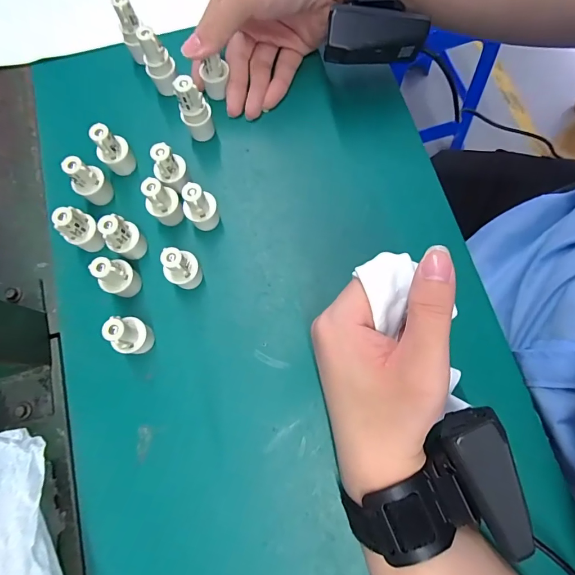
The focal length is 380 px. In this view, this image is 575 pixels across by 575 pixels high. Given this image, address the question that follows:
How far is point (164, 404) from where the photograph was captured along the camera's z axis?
0.872ft

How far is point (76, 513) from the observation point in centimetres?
25.1

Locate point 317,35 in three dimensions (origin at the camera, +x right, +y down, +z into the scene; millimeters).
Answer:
(24, -202, 309)

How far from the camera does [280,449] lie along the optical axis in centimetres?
25.4

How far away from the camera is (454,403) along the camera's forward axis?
0.818 feet

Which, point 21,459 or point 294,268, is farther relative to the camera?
point 294,268

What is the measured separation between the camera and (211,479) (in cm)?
25.1

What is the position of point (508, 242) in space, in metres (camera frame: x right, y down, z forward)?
(0.222, -0.045, 0.386)

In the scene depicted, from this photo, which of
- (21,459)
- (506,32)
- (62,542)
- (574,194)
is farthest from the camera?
(574,194)

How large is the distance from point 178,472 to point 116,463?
0.137 ft

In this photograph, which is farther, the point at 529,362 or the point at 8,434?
the point at 529,362

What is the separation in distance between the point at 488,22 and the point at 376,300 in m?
0.23

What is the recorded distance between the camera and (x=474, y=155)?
460 millimetres

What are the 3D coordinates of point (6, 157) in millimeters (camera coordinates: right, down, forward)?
(-238, -110, 326)

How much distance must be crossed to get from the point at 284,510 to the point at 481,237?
32.0 cm

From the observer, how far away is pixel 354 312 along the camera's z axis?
198 millimetres

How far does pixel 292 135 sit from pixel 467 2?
0.492 feet

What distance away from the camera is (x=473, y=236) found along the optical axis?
40.3 centimetres

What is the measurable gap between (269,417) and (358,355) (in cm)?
9.9

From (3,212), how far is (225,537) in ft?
0.98

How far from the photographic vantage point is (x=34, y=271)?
29.6 centimetres

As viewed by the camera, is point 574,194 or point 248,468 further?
point 574,194

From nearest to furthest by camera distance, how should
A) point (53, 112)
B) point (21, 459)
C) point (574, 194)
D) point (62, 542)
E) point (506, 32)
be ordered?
point (21, 459) → point (62, 542) → point (506, 32) → point (53, 112) → point (574, 194)
